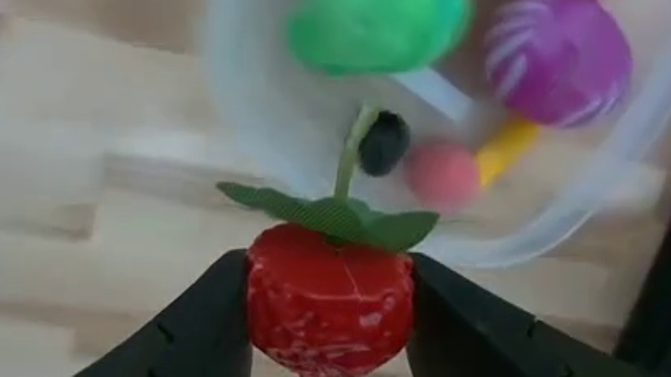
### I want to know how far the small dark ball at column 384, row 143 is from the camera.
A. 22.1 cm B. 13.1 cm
A

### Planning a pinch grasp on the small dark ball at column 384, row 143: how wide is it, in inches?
0.7 in

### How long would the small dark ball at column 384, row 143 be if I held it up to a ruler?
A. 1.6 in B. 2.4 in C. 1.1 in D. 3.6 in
C

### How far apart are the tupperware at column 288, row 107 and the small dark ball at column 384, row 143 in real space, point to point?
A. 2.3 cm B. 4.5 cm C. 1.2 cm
B

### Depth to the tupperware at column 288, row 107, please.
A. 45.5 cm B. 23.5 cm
B

